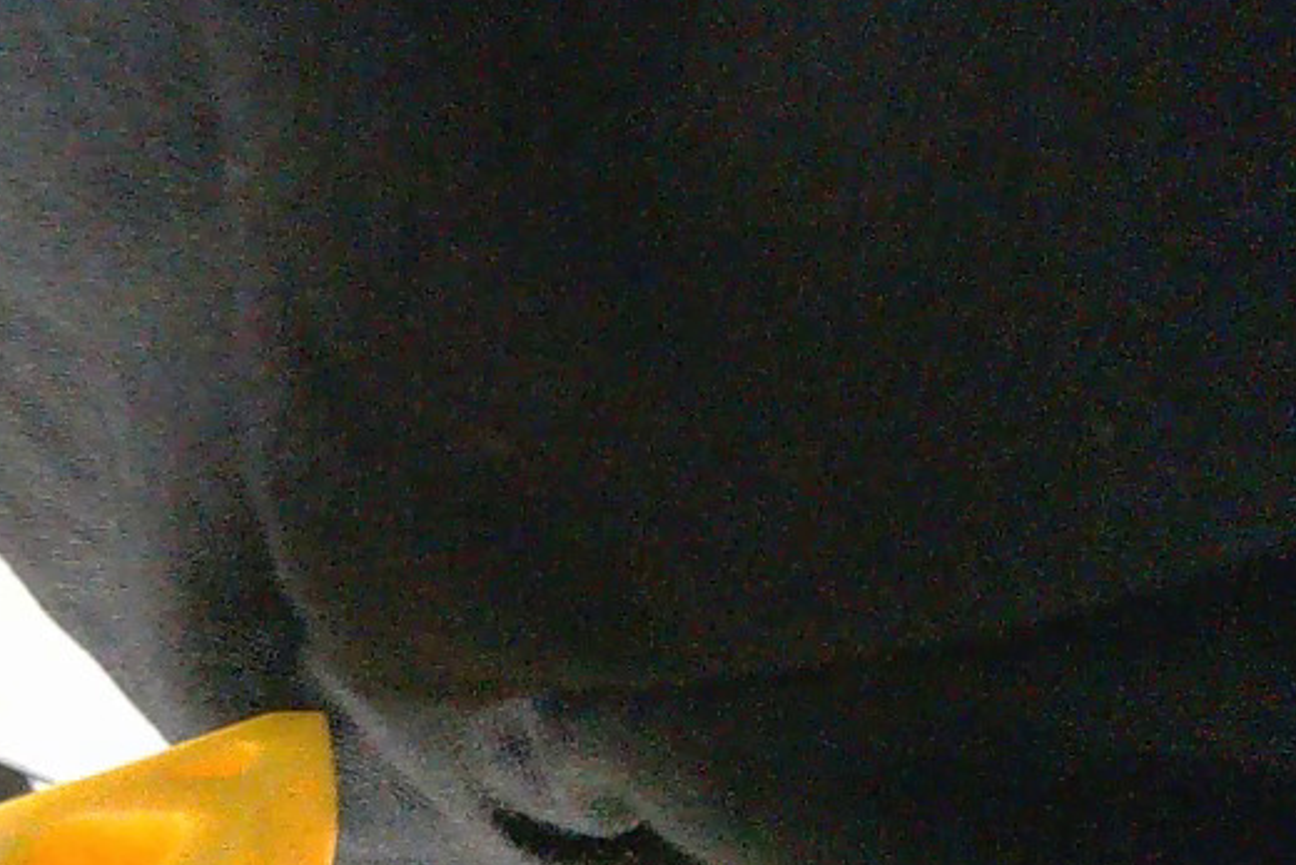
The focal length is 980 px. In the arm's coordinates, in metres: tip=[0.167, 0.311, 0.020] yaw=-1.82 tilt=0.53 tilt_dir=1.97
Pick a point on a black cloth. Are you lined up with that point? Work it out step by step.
Black cloth: at (522, 280)
Going straight down, the gripper lands at: (532, 751)
Gap right in the image ≈ -0.005 m
Gap up in the image ≈ 0.048 m
Image right, in the arm's axes = (cos(yaw), sin(yaw)) = (cos(-1.82), sin(-1.82)) = (-0.247, -0.969)
Image up, in the arm's axes = (-sin(yaw), cos(yaw)) = (0.969, -0.247)
Move = gap right · image right + gap up · image up = -0.005 · (-0.247, -0.969) + 0.048 · (0.969, -0.247) = (0.048, -0.007) m
New position = tip + move = (0.167, 0.311) + (0.048, -0.007) = (0.215, 0.304) m
Length of the move = √(0.048² + (-0.007)²) = 0.049 m
Lined up (within 0.02 m)? 0.049 ≥ 0.02, so no
